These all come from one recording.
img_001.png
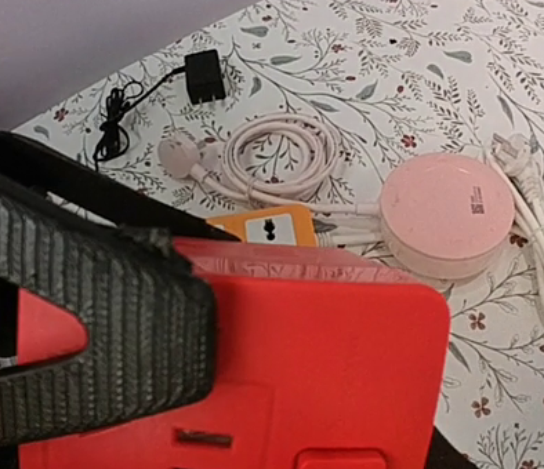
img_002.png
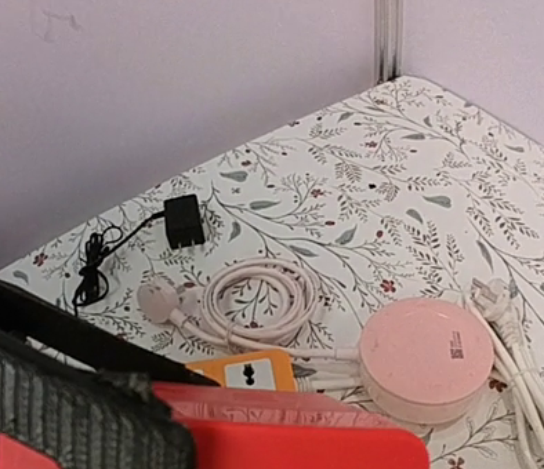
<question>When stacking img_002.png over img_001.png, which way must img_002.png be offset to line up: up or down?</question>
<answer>up</answer>
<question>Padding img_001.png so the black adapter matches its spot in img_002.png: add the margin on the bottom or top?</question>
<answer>top</answer>
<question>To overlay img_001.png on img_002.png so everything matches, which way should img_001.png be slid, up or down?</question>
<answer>down</answer>
